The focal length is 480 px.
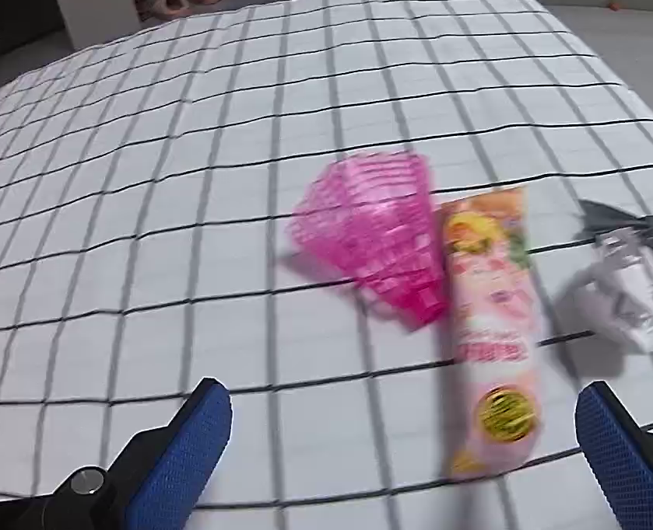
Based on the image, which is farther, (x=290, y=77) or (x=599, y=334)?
(x=290, y=77)

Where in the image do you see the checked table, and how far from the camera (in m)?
[92,218], 0.270 m

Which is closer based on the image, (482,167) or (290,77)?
(482,167)

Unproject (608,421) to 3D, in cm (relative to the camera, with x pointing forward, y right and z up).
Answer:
(8.3, 5.8, -3.4)

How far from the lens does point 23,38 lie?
7.070 ft

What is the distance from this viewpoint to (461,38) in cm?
34.7

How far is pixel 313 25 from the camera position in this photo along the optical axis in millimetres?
396

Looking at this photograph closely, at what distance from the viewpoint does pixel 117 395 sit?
0.19 meters

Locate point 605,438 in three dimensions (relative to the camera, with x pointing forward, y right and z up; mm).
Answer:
(84, 58, -38)

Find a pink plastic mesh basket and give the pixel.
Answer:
(382, 232)

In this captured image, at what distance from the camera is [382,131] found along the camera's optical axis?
0.906ft

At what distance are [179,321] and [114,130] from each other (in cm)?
20.2

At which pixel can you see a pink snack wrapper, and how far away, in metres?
(490, 334), 0.159 metres

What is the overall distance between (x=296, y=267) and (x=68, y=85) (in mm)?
372

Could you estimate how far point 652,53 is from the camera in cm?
112.8

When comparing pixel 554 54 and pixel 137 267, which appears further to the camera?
pixel 554 54

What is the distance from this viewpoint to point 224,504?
0.16 metres

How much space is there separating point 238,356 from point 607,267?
15.1 centimetres

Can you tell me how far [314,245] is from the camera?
0.682 feet

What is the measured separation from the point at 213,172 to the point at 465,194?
14.5 centimetres
